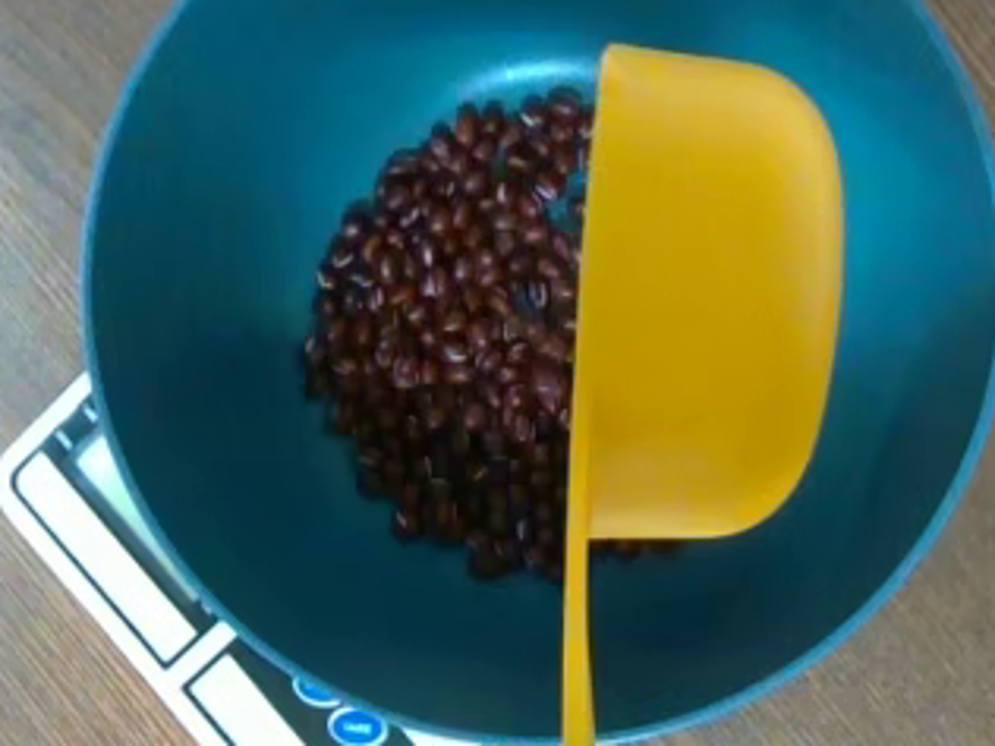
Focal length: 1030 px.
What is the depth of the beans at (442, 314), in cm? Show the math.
Real size ≈ 10.0 cm
Endpoints: (429, 539), (455, 118)
Apparent size = √((455 - 429)² + (539 - 118)²) = 422 px
Depth = focal length × real size / apparent size = 1030 × 10.0 / 422 = 24.4 cm
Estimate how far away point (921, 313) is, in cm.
20.4
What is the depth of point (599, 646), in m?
0.220
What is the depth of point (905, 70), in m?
0.190
